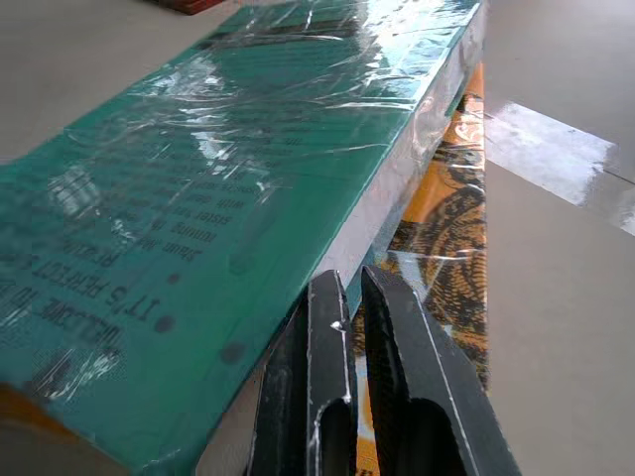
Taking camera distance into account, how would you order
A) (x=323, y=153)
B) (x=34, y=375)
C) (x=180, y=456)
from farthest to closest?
(x=323, y=153), (x=34, y=375), (x=180, y=456)

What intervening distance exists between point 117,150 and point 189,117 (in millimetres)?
33

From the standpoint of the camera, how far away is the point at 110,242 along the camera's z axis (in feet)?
0.395

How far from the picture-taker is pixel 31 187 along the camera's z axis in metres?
0.154

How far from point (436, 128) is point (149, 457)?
0.488 feet

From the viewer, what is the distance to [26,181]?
157 mm

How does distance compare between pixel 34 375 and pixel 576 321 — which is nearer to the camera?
pixel 34 375

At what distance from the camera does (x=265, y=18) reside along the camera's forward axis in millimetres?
230

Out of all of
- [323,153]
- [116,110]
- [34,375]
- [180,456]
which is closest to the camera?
[180,456]

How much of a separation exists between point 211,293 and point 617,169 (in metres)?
0.206

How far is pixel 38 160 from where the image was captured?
167 millimetres

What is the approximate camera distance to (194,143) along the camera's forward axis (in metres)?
0.152

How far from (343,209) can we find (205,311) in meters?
0.045

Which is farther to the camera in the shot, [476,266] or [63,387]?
[476,266]

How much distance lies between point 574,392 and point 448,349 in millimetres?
94

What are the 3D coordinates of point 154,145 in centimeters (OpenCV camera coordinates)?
(-6.4, -3.7, 15.8)

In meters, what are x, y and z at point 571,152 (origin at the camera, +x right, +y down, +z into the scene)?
(0.136, -0.044, 0.202)

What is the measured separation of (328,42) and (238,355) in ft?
0.522

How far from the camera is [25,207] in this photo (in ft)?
0.476

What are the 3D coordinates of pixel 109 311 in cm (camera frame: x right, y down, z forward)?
(-5.2, 1.9, 10.0)

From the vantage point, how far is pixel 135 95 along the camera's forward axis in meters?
0.194

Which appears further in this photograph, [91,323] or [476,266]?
[476,266]

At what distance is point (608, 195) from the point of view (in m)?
0.182
